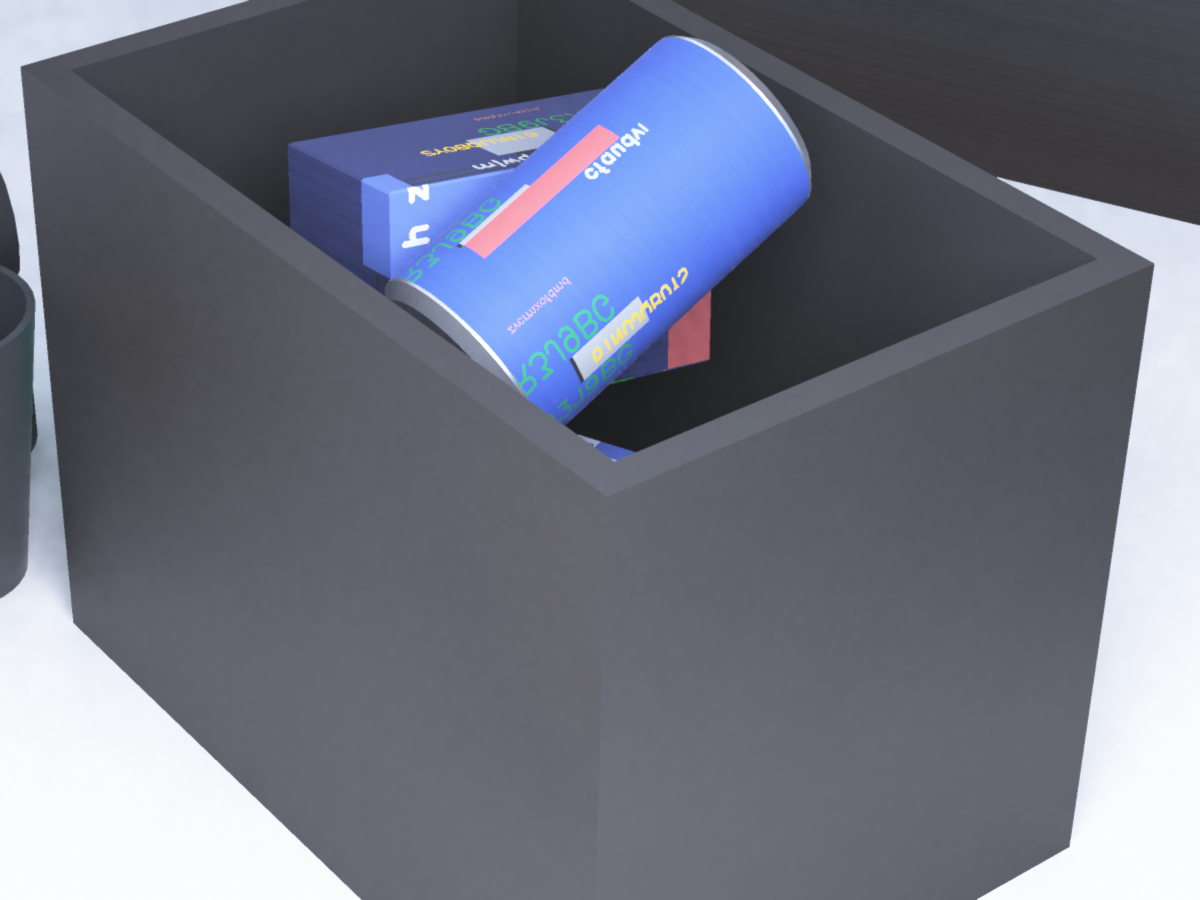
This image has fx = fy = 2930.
Compared with the can at (613, 226), pixel (420, 116) is farther from the lens by 7.4in.
As the crow flies, the can at (613, 226) to pixel (1035, 763) is 8.9in.
In the real scene, pixel (242, 752) and pixel (1066, 544) are separated by 11.1in, point to point.
The distance between the lens and pixel (220, 614) is 37.3in.
The camera's distance to pixel (268, 119) comes out to 38.9in.
A straight line from pixel (525, 347) to pixel (268, 119) would be 7.8in long.
